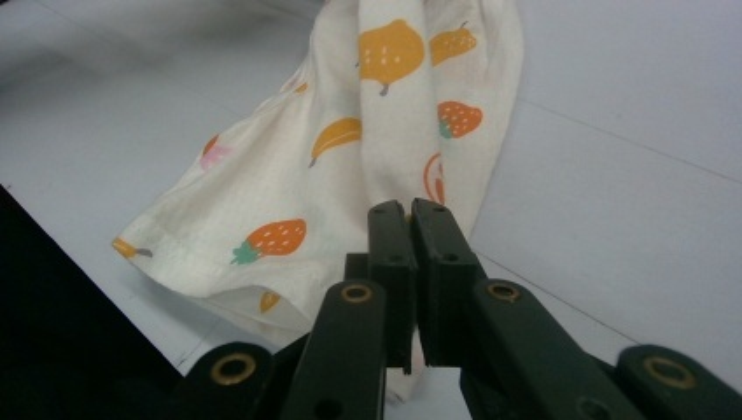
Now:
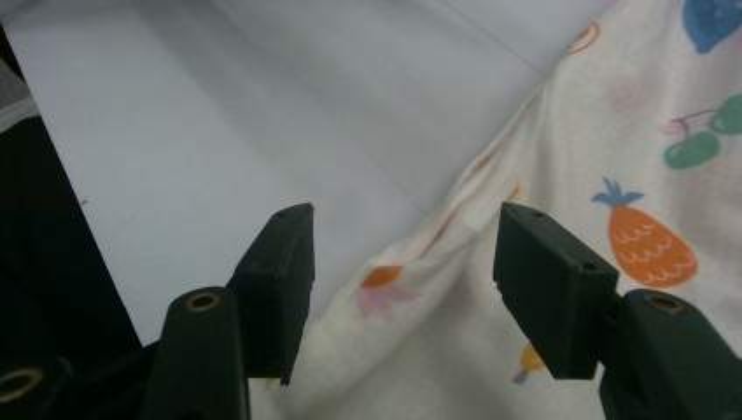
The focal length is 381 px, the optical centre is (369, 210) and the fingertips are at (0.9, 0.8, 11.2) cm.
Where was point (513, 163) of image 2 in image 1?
[303, 78]
